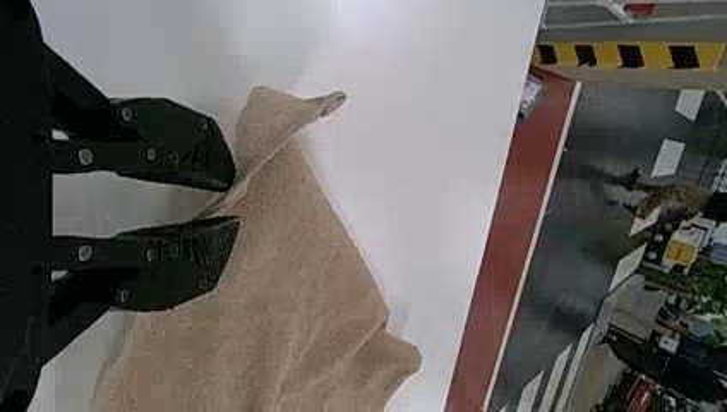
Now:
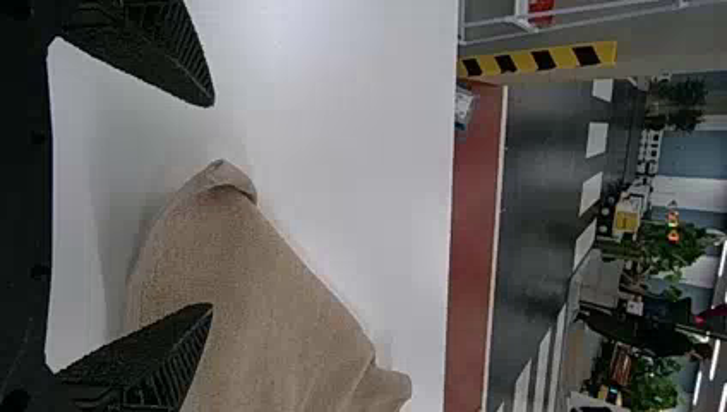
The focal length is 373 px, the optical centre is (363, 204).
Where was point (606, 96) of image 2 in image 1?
[690, 114]
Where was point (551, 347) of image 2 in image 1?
[568, 363]
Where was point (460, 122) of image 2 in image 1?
[522, 112]
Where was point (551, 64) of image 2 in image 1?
[638, 62]
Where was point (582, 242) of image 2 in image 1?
[624, 265]
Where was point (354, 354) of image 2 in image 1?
[365, 313]
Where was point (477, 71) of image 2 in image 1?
[551, 59]
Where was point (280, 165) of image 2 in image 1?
[320, 85]
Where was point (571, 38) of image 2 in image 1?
[669, 35]
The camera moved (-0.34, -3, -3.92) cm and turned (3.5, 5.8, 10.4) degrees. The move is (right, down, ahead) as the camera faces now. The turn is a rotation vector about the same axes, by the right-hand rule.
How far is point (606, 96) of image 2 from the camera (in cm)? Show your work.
Same point in image 1: (690, 114)
Lens distortion: small
Without the rotation = (690, 114) rotated by (-3.5, -5.8, -10.4) degrees = (607, 95)
Parallax in x = 607 - 606 = 1 px, too small to triangulate
Estimated depth: about 668.0 cm
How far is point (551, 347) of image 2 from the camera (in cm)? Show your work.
Same point in image 1: (568, 363)
Lens distortion: small
Without the rotation = (568, 363) rotated by (-3.5, -5.8, -10.4) degrees = (552, 346)
Parallax in x = 552 - 551 = 1 px, too small to triangulate
Estimated depth: about 545.4 cm
